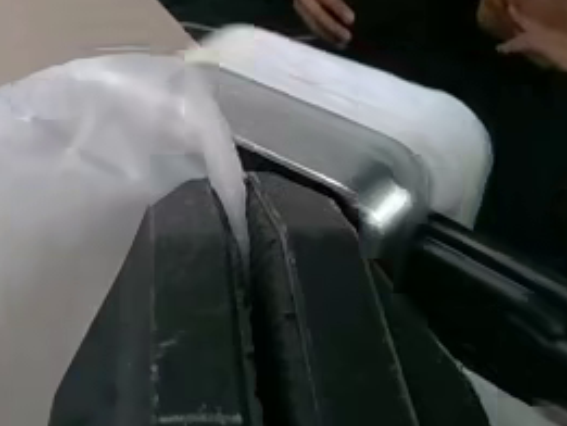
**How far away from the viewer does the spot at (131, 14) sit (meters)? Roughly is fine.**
0.57m

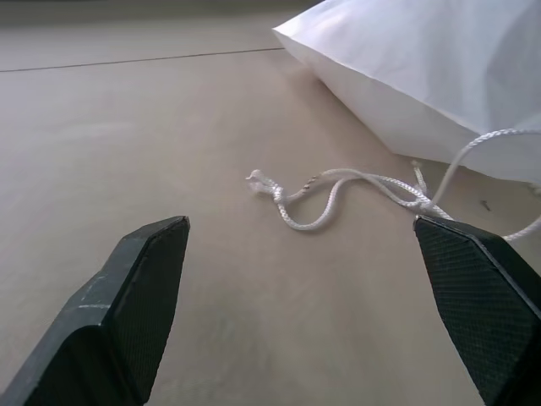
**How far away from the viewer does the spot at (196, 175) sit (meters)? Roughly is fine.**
0.17m

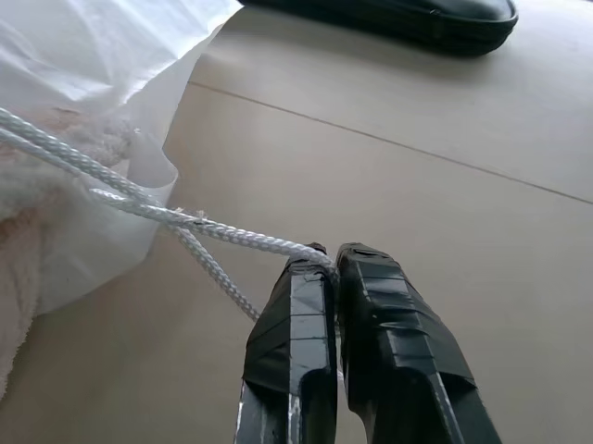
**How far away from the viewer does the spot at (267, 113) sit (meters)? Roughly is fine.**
0.23m

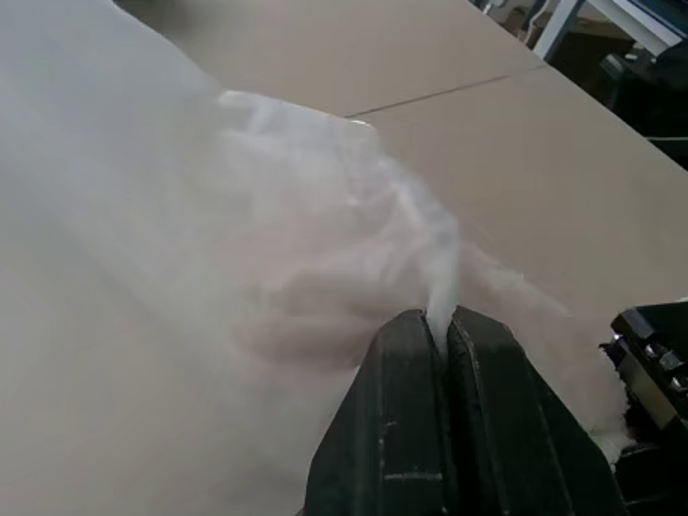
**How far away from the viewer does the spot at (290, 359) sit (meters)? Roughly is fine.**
0.11m

